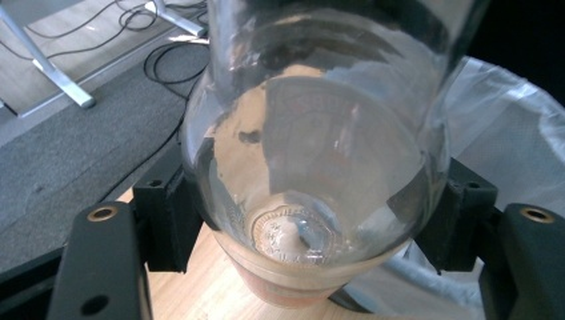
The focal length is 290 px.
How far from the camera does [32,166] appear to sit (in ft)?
4.101

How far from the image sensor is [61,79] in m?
1.494

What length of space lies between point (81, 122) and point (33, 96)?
32.9cm

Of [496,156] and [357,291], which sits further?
[496,156]

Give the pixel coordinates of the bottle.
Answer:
[313,166]

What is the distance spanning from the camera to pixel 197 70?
63.32 inches

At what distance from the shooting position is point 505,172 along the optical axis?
290 mm

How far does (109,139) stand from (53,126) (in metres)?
0.307

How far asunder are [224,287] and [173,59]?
5.093 feet

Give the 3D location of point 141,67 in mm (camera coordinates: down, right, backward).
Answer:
(-521, -790, -1614)

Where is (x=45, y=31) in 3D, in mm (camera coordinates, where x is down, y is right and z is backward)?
(-794, -1457, -1767)

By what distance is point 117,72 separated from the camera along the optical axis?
1586 mm

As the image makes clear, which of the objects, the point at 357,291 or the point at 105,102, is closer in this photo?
the point at 357,291

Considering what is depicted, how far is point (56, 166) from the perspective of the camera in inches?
49.27

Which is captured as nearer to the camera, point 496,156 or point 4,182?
point 496,156

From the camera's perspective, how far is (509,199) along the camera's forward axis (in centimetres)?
28.6

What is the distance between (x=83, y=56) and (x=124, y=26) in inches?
13.30

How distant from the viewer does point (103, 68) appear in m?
1.599
